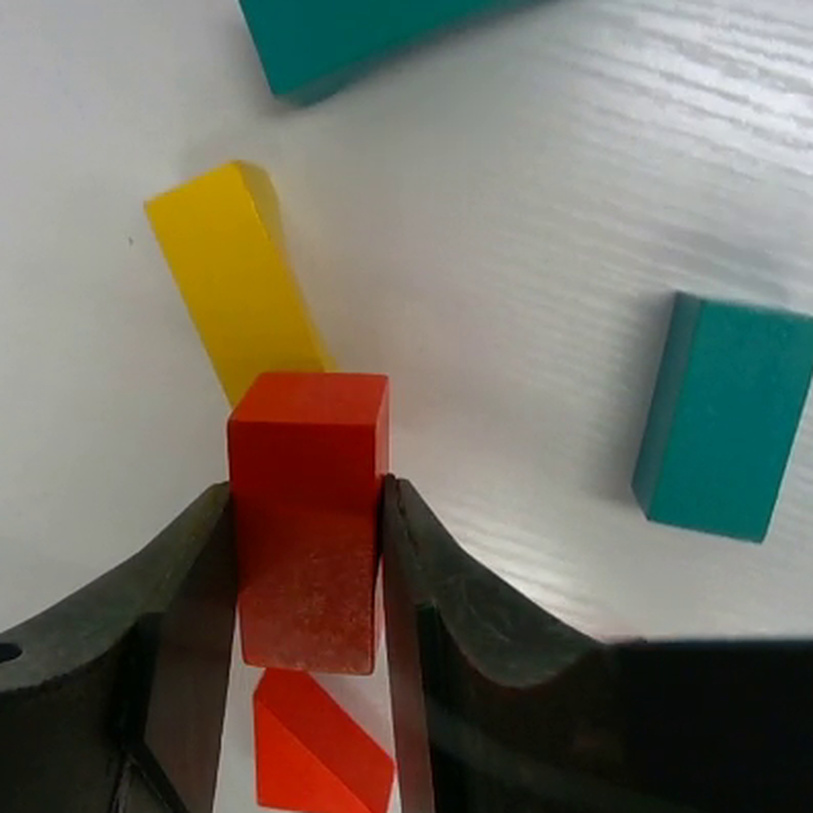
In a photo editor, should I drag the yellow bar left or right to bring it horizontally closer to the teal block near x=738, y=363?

Right

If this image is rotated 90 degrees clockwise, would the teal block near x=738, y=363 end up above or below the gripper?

Below

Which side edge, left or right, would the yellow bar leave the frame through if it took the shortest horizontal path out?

Left

